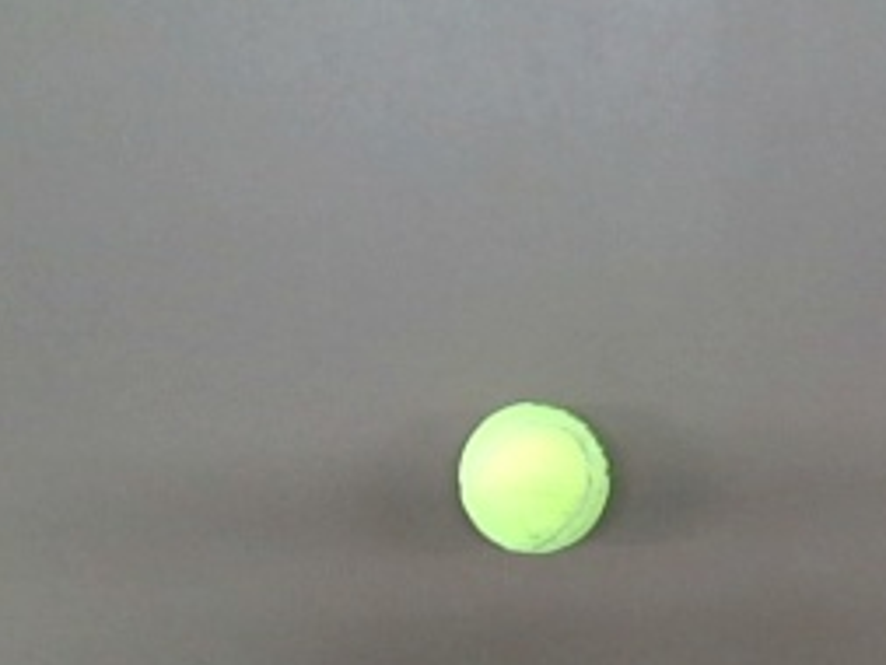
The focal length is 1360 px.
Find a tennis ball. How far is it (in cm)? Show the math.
Pixel: (530, 470)
Edge pixels: (460, 477), (607, 477)
Apparent size = 607 - 460 = 147 px
Physical size ≈ 6.4 cm
Depth = focal length × physical size / apparent size = 1360 × 6.4 / 147 = 59.2 cm
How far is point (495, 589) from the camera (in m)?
0.640
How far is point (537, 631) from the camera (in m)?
0.642
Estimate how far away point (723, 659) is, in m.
0.644
